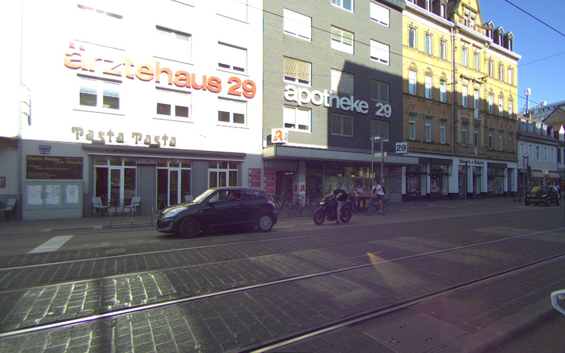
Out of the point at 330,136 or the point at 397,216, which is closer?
the point at 397,216

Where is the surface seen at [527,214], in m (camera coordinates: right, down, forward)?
(10.89, 1.56, 12.97)

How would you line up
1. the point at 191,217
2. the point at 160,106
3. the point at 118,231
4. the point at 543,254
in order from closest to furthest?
1. the point at 543,254
2. the point at 191,217
3. the point at 118,231
4. the point at 160,106

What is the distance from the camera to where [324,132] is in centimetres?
2038

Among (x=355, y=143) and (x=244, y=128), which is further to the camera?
(x=355, y=143)

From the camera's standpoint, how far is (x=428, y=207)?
62.0 ft

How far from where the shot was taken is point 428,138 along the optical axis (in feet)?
88.6

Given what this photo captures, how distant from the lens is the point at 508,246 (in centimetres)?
660

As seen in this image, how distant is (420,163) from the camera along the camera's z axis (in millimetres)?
27002

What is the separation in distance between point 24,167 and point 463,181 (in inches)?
1187

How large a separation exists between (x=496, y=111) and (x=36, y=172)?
41.3 meters

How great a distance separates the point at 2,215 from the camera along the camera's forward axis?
1195 cm

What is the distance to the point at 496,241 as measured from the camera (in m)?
7.09

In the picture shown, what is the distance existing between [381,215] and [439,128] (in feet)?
60.0

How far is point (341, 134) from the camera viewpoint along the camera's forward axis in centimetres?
2117

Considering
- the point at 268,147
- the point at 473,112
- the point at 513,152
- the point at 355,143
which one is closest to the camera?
the point at 268,147

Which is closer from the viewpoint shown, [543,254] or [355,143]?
[543,254]

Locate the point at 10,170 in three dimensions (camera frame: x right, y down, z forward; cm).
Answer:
(-1145, -33, 1211)

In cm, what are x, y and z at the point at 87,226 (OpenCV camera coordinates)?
(-715, 165, 1050)

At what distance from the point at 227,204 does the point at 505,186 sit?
37.8 m

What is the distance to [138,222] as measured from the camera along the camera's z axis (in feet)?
36.6

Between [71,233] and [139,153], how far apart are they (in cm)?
629

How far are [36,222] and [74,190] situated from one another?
216cm
